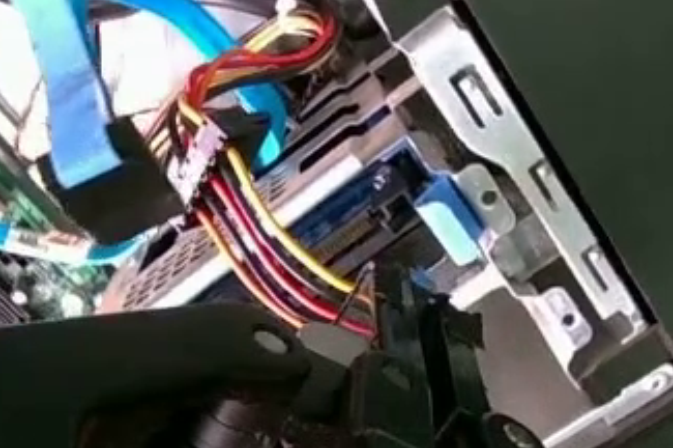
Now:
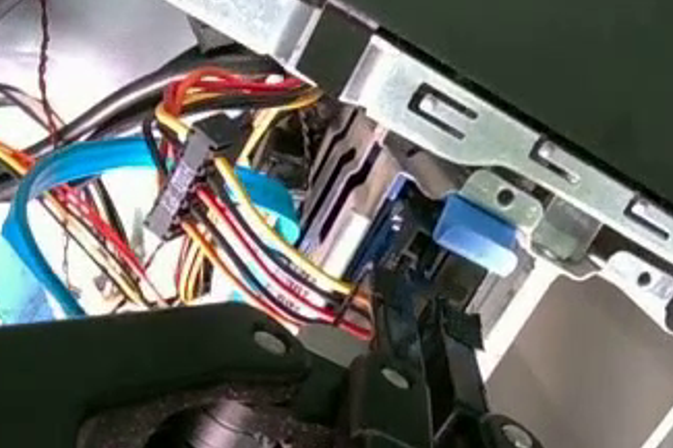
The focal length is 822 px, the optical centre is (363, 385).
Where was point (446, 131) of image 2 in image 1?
[470, 115]
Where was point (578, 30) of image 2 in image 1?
[614, 82]
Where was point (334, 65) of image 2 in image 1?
[404, 12]
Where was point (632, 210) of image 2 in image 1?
[588, 255]
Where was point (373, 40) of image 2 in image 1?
[447, 8]
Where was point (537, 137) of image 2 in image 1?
[541, 156]
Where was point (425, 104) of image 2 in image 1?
[464, 84]
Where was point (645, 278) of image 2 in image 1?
[568, 320]
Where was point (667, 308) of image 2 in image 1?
[575, 352]
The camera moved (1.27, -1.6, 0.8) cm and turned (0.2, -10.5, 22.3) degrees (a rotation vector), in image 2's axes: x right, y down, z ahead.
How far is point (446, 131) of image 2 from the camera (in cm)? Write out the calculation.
Match in image 1: (470, 115)
Lens distortion: small
Without the rotation = (470, 115) rotated by (-0.2, 10.5, -22.3) degrees = (509, 60)
Parallax in y = 60 - 131 = -71 px
Pixels from centre = 60 - 385 = -325 px
Depth = (focal length × move down - pixels from centre × move ahead) / parallax = (822 × (-1.6) - (-325) × 0.8) / (-71) = (-1315.2 - (-260)) / (-71) = -1055.2 / (-71) = 14.9 cm
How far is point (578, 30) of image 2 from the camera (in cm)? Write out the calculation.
Match in image 1: (614, 82)
Lens distortion: small
Without the rotation = (614, 82) rotated by (-0.2, 10.5, -22.3) degrees = (639, -40)
Parallax in y = -40 - 30 = -70 px
Pixels from centre = -40 - 385 = -425 px
Depth = (focal length × move down - pixels from centre × move ahead) / parallax = (822 × (-1.6) - (-425) × 0.8) / (-70) = (-1315.2 - (-340)) / (-70) = -975.2 / (-70) = 13.9 cm
